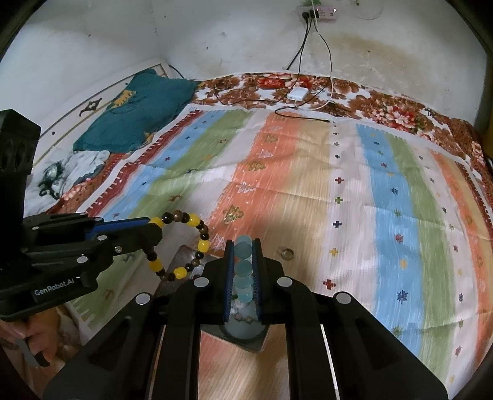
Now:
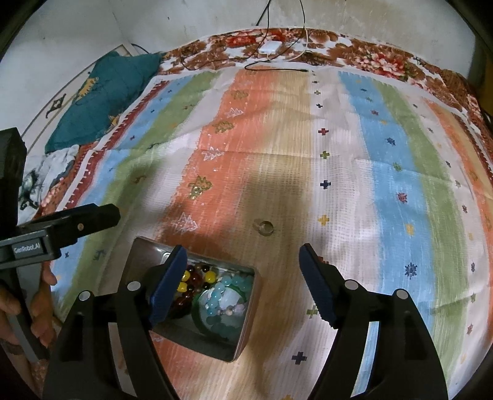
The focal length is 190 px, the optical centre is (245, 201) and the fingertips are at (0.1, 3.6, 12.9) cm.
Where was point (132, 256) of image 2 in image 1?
[174, 261]
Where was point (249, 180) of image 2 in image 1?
[275, 215]
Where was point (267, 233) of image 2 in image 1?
[288, 258]
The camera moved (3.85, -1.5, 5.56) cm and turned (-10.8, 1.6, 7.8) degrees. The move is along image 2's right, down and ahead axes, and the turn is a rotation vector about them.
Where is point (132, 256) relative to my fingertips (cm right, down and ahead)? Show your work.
Match in image 1: (174, 261)
Lens distortion: too large to triangulate
Depth ≈ 18.0 cm
Right of the camera ≈ -12.8 cm
Down from the camera ≈ 6.2 cm
Offset = (right, down, depth) - fingertips = (-12.8, 6.2, 18.0) - (0.1, 3.6, 12.9) = (-12.9, 2.6, 5.1) cm
Would the fingertips close on that exact spot? no
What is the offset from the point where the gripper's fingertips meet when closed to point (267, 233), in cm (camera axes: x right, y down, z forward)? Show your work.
Match in image 1: (288, 258)
Lens distortion: too large to triangulate
Depth ≈ 23.9 cm
Right of the camera = (x - centre x) · depth / focal length = (267 - 245) · 23.9 / 190 = 2.8 cm
Down from the camera = (y - centre y) · depth / focal length = (233 - 201) · 23.9 / 190 = 4.0 cm
Offset = (right, down, depth) - fingertips = (2.8, 4.0, 23.9) - (0.1, 3.6, 12.9) = (2.7, 0.4, 11.0) cm
Would the fingertips close on that exact spot? no
